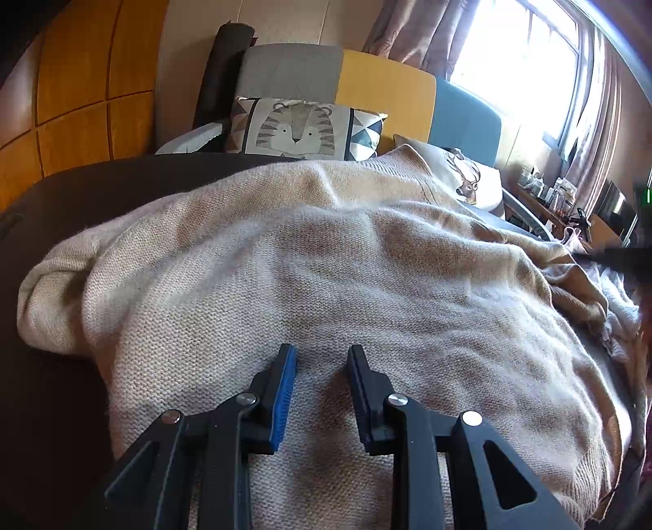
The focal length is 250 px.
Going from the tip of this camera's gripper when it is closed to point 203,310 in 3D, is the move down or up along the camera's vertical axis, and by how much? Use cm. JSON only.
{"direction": "up", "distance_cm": 2.1}

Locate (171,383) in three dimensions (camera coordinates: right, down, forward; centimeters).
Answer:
(-6.8, 4.5, 9.3)

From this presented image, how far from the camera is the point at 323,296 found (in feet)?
0.493

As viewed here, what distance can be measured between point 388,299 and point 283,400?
100 mm

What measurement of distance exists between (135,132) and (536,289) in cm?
147.9

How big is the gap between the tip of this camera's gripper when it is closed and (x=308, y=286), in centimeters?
4.1

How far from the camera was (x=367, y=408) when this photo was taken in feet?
0.253

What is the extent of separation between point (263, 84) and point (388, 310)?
951 mm

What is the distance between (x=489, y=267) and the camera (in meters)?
0.192

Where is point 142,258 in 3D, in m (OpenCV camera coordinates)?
(-0.124, -0.018, 0.142)

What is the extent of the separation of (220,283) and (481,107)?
1.209 meters

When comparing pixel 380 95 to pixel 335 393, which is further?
pixel 380 95

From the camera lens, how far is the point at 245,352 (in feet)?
0.385

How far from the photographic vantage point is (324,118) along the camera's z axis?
0.681 m

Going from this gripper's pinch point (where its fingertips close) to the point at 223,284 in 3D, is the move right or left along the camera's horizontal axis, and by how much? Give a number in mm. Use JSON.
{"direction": "left", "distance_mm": 56}

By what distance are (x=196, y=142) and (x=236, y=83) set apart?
0.392 m

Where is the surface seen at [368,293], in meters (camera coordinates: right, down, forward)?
(0.030, 0.006, 0.159)

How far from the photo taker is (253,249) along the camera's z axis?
0.160 metres

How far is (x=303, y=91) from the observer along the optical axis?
70.3 centimetres

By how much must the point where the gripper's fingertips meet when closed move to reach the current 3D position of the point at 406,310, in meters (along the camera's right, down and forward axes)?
(0.055, -0.018, 0.026)

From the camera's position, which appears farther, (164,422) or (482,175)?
(482,175)

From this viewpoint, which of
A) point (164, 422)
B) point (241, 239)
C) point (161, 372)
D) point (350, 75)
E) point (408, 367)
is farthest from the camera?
point (350, 75)

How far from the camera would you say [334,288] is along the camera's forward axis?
0.155 m

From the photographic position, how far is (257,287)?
0.143 metres

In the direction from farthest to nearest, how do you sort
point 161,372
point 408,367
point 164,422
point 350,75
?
point 350,75 > point 408,367 > point 161,372 > point 164,422

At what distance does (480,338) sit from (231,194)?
0.711 feet

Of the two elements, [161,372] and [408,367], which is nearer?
[161,372]
